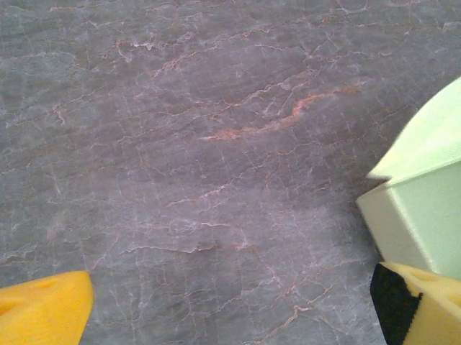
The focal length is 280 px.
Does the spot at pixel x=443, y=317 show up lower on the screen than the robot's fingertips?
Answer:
yes
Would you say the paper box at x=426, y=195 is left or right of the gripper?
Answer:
right
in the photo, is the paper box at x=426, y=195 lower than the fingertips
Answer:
no
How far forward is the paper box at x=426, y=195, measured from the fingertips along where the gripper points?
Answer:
15.7 centimeters
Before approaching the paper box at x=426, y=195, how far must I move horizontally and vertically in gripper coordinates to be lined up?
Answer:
18.0 centimeters right, 5.9 centimeters down
